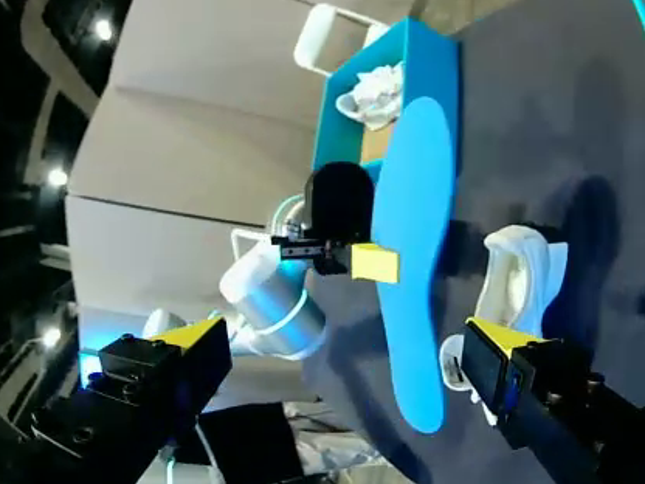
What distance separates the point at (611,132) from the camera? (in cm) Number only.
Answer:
28.3
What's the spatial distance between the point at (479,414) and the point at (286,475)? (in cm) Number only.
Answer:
76.9
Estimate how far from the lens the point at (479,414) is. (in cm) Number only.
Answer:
44.5
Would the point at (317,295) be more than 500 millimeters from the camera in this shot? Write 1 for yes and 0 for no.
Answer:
1
